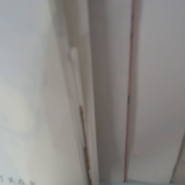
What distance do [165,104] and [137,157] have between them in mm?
25

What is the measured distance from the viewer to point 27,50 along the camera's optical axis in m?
0.051

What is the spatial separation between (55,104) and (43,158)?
0.022 m

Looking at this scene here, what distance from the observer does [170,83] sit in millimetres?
56

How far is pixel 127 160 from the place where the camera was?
0.076 m

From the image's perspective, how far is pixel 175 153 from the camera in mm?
66

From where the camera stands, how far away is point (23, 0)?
4.7 cm

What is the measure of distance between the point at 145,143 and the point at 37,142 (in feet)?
0.126

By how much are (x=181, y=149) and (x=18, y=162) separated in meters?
0.059

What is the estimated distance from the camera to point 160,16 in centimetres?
4.9

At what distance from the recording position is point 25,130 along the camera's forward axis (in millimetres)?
61

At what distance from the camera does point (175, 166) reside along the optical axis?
6.8 centimetres

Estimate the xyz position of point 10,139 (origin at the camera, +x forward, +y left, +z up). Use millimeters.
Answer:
(65, 27, -15)

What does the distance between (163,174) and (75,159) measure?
0.036 metres

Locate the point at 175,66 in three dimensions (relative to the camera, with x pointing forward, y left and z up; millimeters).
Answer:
(53, -24, 7)

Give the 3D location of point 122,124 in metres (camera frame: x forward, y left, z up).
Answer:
(0.070, -0.011, -0.011)

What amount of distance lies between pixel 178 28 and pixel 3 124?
0.058 m

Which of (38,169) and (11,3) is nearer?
(11,3)

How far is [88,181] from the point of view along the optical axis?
72 mm
